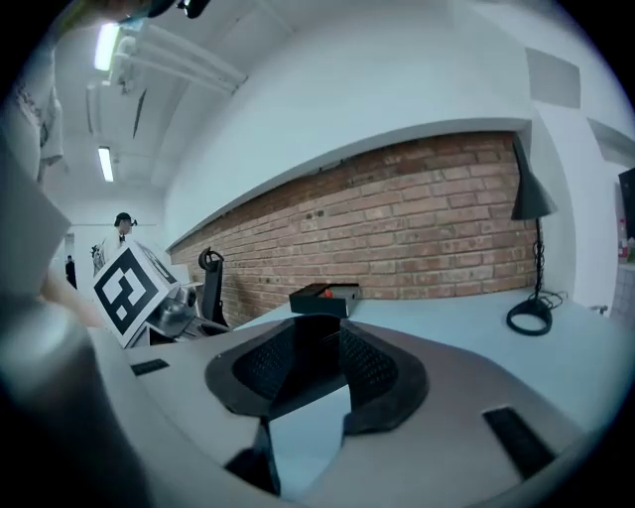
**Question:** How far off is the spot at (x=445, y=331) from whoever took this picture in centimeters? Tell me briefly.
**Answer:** It's about 30.6 cm away.

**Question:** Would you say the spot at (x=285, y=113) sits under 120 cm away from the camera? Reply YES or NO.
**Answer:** YES.

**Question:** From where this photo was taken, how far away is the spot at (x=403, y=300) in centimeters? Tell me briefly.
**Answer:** Close to 58.1 cm.

